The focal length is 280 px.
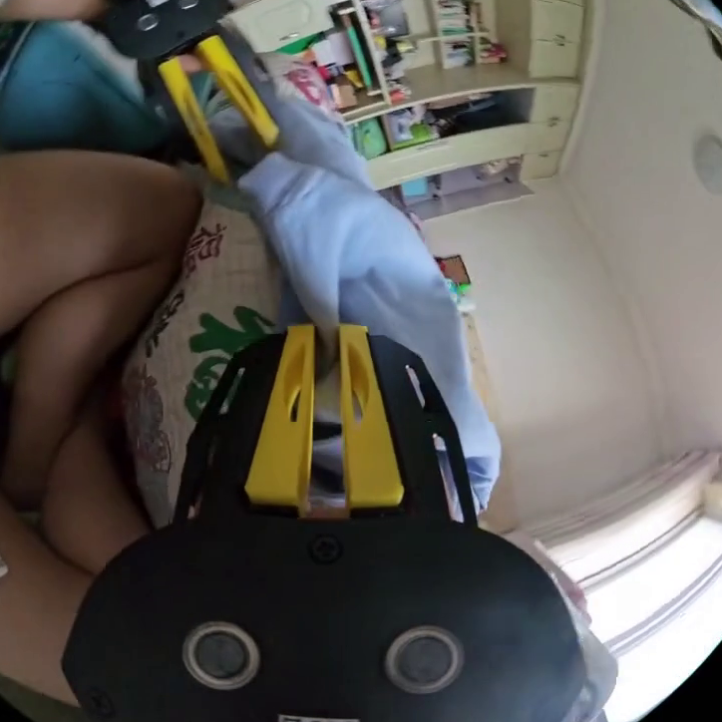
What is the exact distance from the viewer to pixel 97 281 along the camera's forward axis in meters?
0.246

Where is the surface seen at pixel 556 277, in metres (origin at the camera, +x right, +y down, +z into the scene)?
(2.456, -0.961, 2.968)

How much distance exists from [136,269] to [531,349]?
3.460 m

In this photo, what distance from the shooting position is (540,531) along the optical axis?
83.62 inches

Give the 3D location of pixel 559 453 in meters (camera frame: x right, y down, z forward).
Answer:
(2.218, 1.050, 2.662)

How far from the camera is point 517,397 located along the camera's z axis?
2874 mm

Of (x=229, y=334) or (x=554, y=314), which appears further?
(x=554, y=314)

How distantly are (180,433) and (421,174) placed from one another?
3.731m

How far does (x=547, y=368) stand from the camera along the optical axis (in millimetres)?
2850

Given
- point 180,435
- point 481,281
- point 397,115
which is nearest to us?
point 180,435

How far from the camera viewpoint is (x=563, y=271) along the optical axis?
2.954m

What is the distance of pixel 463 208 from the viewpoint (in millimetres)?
3304

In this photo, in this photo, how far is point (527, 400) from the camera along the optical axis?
112.09 inches

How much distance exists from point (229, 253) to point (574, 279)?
3983 mm

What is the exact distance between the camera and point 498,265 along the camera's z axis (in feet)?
10.329

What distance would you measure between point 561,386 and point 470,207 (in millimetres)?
2486

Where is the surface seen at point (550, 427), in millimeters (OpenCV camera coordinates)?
(2108, 761, 2738)

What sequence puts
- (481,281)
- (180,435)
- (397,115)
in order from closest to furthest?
1. (180,435)
2. (397,115)
3. (481,281)

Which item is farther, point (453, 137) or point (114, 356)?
point (453, 137)

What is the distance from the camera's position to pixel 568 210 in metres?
3.024

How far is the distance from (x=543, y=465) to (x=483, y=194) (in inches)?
135.03

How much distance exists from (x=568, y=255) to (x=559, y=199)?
92.5cm
